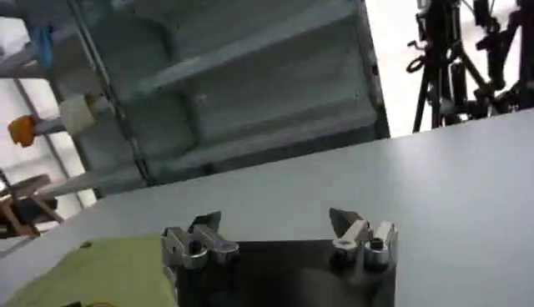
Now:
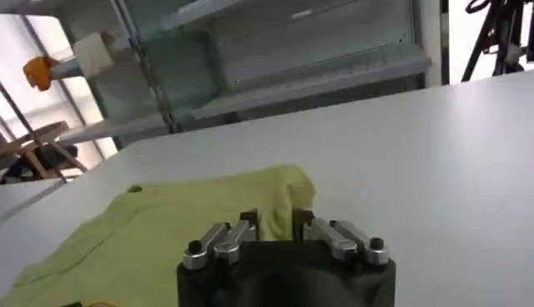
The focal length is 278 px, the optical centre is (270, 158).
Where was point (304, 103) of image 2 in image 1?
[275, 152]
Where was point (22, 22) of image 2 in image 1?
[14, 84]
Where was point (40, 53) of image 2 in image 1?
[28, 112]
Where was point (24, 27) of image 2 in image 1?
[16, 89]
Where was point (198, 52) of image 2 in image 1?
[175, 109]
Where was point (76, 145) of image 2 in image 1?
[56, 198]
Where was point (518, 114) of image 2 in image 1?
[397, 169]
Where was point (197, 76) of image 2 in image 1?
[174, 130]
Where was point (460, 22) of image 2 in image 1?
[405, 79]
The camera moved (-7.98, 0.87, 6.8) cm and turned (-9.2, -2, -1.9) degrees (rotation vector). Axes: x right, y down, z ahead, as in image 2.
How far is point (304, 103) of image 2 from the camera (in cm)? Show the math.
Match in image 1: (275, 152)
Lens distortion: small
Corrected for the turn = (275, 152) rotated by (9.2, 2, 1.9) degrees = (286, 107)
Parallax in x = 286 - 304 = -18 px
Pixels from centre = 286 - 270 = 16 px
Depth = (focal length × move right - pixels from centre × move ahead) / parallax = (278 × (-7.98) - 16 × 6.8) / (-18) = (-2218.44 - 108.8) / (-18) = -2327.24 / (-18) = 129.3 cm
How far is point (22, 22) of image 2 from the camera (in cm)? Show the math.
Match in image 1: (14, 84)
Lens distortion: small
Corrected for the turn = (14, 84) rotated by (9.2, 2, 1.9) degrees = (20, 28)
Parallax in y = 28 - 22 = 6 px, too small to triangulate
Depth by eye ≈ 197.7 cm
